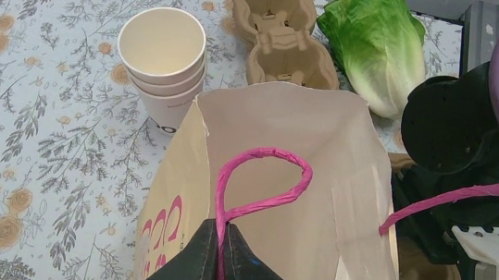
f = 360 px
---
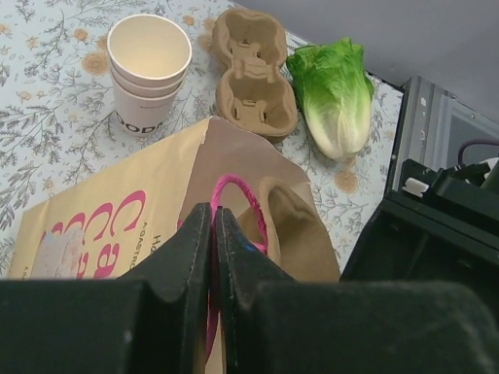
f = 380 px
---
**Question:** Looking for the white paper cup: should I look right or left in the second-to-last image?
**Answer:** Left.

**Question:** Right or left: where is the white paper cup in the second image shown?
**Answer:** Left.

